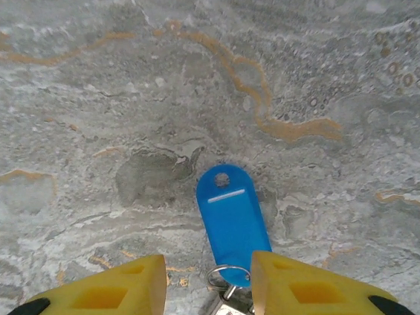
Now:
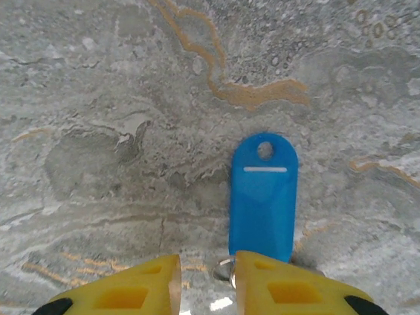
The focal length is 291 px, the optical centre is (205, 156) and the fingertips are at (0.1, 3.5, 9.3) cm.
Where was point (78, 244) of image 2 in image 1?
[135, 244]
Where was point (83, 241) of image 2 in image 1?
[139, 242]
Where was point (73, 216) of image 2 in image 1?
[134, 221]
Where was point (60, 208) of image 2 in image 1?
[124, 213]
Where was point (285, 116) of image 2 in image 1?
[319, 150]
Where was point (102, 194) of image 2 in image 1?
[158, 205]
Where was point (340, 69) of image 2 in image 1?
[371, 112]
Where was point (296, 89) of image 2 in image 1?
[330, 127]
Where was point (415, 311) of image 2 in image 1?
out of view
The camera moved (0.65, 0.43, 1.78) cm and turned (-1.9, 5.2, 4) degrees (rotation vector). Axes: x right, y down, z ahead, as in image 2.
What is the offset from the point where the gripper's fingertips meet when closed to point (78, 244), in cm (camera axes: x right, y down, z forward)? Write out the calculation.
Same point in image 1: (135, 244)
Lens distortion: small
Without the rotation = (135, 244) rotated by (1.9, -5.2, -4) degrees = (113, 241)
Parallax in x = 113 - 78 = 35 px
Pixels from centre = 113 - 205 = -92 px
Depth = (focal length * move right - pixels from centre * move ahead) / parallax = (291 * 0.65 - (-92) * 1.78) / 35 = (189.15 - (-163.76)) / 35 = 352.91 / 35 = 10.1 cm
Right of the camera = (x - centre x) * depth / focal length = (78 - 205) * 10.1 / 291 = -4.4 cm
Down from the camera = (y - centre y) * depth / focal length = (244 - 156) * 10.1 / 291 = 3.1 cm
Offset = (right, down, depth) - fingertips = (-4.4, 3.1, 10.1) - (0.1, 3.5, 9.3) = (-4.5, -0.4, 0.8) cm
If I closed now, would that point be between the fingertips? maybe
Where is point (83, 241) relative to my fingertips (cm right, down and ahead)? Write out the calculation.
Same point in image 1: (139, 242)
Lens distortion: small
Without the rotation = (139, 242) rotated by (1.9, -5.2, -4) degrees = (117, 239)
Parallax in x = 117 - 83 = 34 px
Pixels from centre = 117 - 205 = -88 px
Depth = (focal length * move right - pixels from centre * move ahead) / parallax = (291 * 0.65 - (-88) * 1.78) / 34 = (189.15 - (-156.64)) / 34 = 345.79 / 34 = 10.2 cm
Right of the camera = (x - centre x) * depth / focal length = (83 - 205) * 10.2 / 291 = -4.3 cm
Down from the camera = (y - centre y) * depth / focal length = (241 - 156) * 10.2 / 291 = 3.0 cm
Offset = (right, down, depth) - fingertips = (-4.3, 3.0, 10.2) - (0.1, 3.5, 9.3) = (-4.4, -0.5, 0.9) cm
If I closed now, would that point be between the fingertips? maybe
